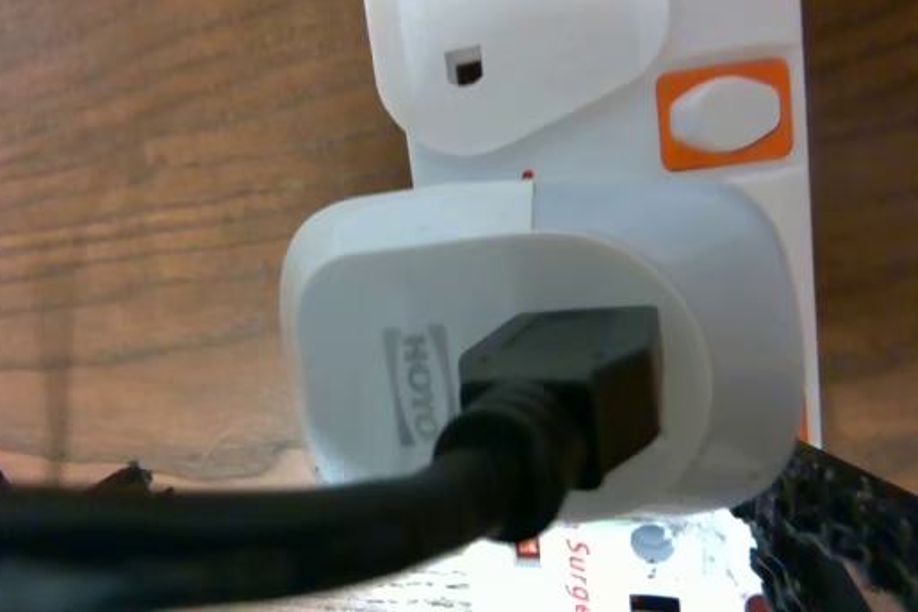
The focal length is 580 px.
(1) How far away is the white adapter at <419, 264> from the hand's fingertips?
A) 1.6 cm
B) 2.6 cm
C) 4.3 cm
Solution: C
